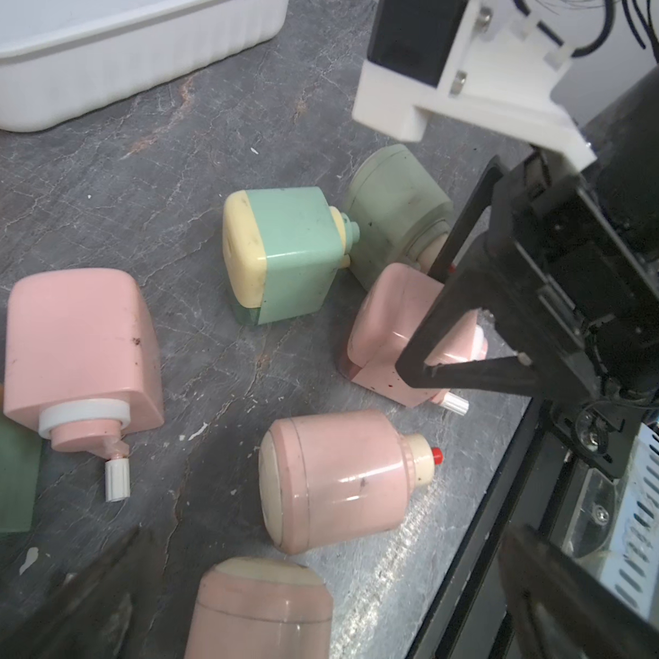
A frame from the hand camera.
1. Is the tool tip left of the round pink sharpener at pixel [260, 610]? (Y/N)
N
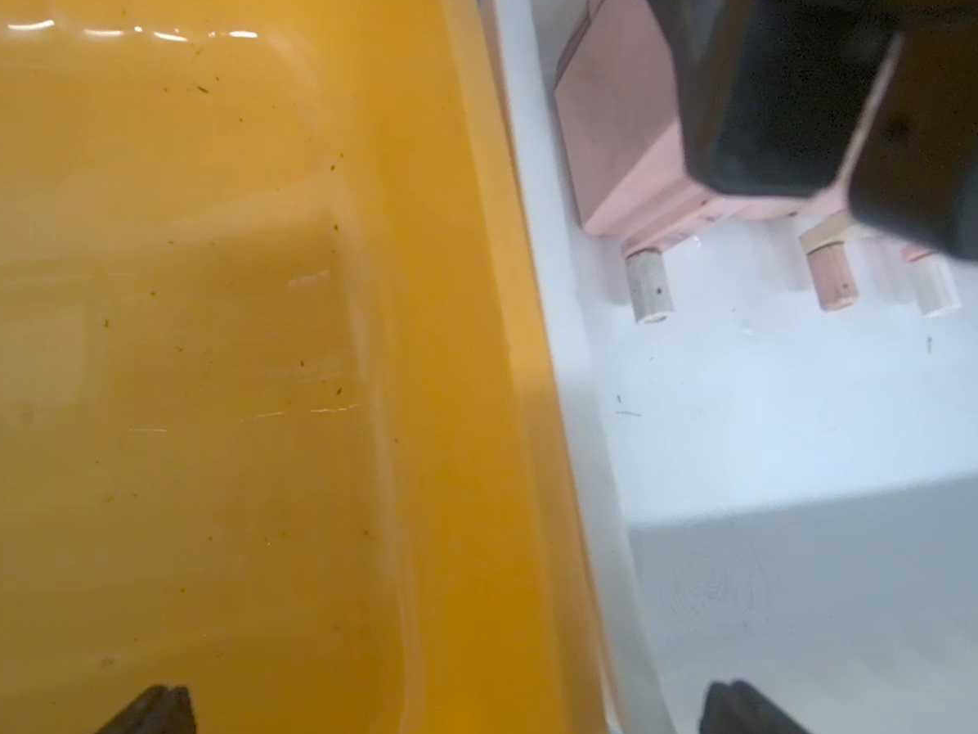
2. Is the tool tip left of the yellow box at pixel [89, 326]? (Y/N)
N
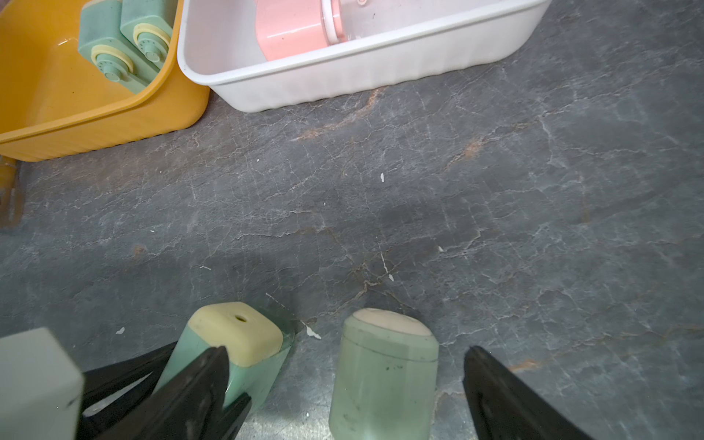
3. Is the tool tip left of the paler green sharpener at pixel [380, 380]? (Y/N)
Y
